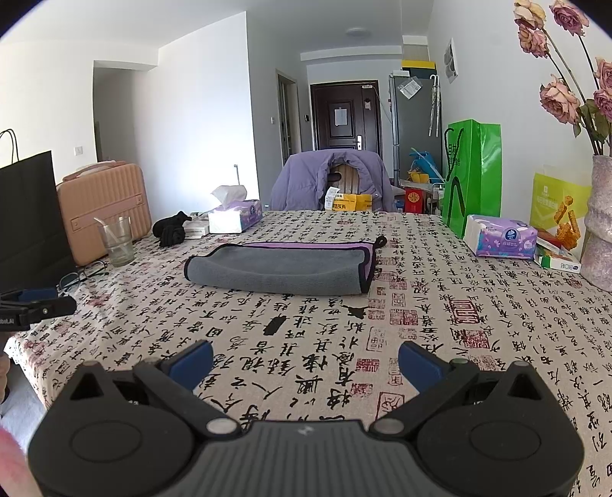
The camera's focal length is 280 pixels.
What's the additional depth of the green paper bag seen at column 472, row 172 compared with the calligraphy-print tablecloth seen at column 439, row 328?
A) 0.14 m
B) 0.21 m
B)
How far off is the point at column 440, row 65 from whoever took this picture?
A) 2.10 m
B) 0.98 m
A)
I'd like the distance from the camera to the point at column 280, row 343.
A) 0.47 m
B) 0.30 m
B)
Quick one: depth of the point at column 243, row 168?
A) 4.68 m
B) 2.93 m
B)
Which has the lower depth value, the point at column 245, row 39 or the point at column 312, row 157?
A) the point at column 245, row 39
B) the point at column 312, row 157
B)
